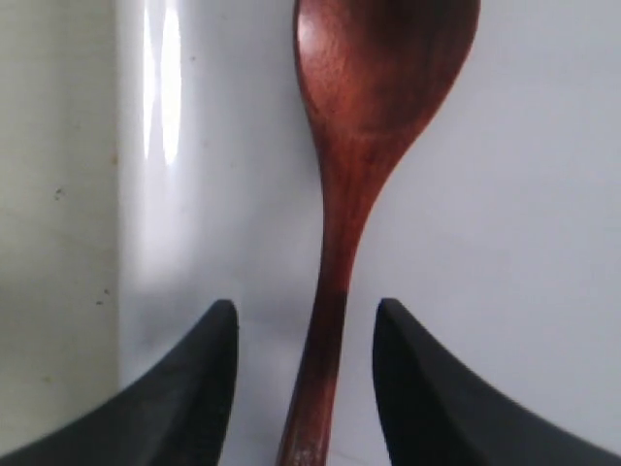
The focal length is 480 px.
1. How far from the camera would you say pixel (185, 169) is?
13.4 centimeters
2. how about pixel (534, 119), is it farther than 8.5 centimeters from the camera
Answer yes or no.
yes
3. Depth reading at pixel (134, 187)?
13.1 centimeters
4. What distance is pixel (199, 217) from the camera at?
13.7 centimeters
